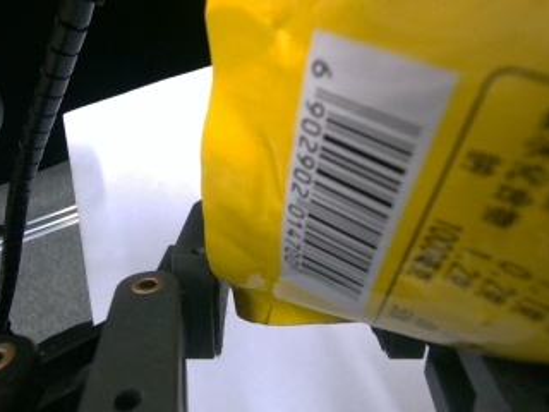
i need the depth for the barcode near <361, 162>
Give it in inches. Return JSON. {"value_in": 1.9}
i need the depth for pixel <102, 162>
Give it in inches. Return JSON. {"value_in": 12.0}
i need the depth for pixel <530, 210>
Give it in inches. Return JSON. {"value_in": 1.7}
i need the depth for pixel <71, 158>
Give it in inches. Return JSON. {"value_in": 12.2}
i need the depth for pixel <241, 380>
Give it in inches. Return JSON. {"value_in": 7.3}
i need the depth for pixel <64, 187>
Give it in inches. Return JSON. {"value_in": 48.7}
